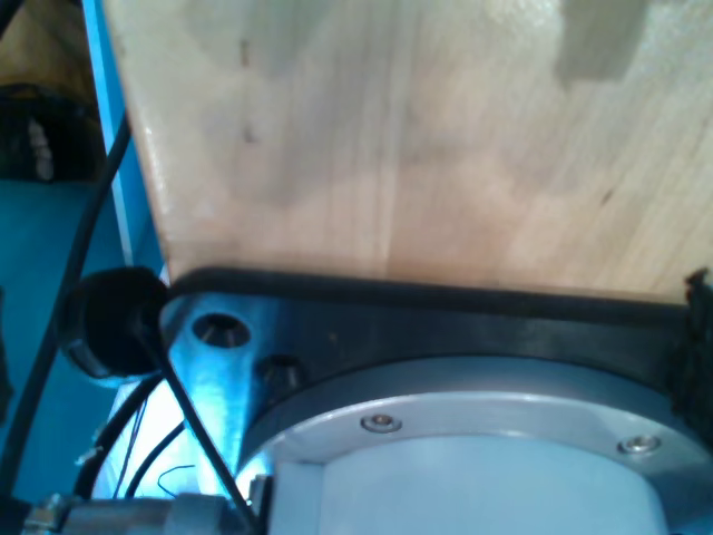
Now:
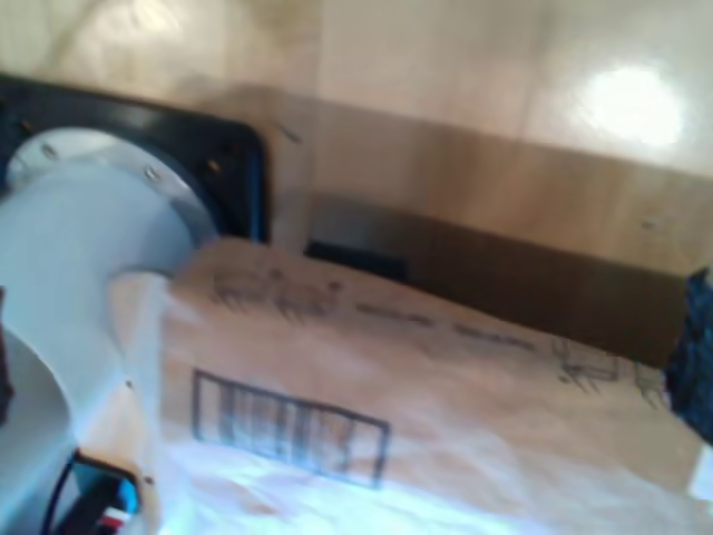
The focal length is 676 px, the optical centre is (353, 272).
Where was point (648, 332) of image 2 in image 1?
out of view
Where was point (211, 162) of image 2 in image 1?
out of view
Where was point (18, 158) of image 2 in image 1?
[325, 462]
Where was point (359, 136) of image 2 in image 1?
out of view
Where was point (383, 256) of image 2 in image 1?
out of view
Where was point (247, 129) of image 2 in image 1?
out of view
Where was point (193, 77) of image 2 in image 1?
out of view
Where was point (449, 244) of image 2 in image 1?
out of view
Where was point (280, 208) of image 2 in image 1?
out of view
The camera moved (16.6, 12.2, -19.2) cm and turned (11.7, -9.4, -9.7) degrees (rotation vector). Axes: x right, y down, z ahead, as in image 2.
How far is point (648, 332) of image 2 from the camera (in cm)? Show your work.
Match in image 1: out of view, so can't triangulate
Depth ≈ 29.8 cm
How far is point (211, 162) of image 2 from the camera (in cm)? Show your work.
Match in image 1: out of view, so can't triangulate
Depth ≈ 31.3 cm
